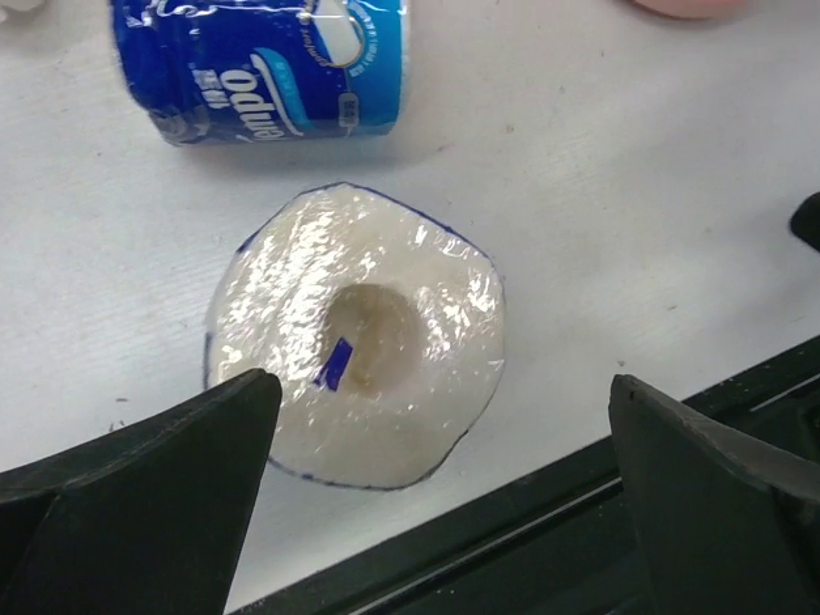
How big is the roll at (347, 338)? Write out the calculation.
True span: about 10.1 cm
Edges: (228, 272), (482, 413)
Span in pixels = sqrt((482 - 228)^2 + (413 - 272)^2) = 291 px
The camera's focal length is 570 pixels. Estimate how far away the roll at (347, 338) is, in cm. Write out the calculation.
Depth = focal length * true span / span in pixels = 570 * 10.1 / 291 = 19.8 cm
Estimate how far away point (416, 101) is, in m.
0.323
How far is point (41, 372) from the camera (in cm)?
27.4
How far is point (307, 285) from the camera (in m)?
0.195
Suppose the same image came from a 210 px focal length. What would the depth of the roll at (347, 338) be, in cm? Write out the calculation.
Depth = focal length * true span / span in pixels = 210 * 10.1 / 291 = 7.3 cm
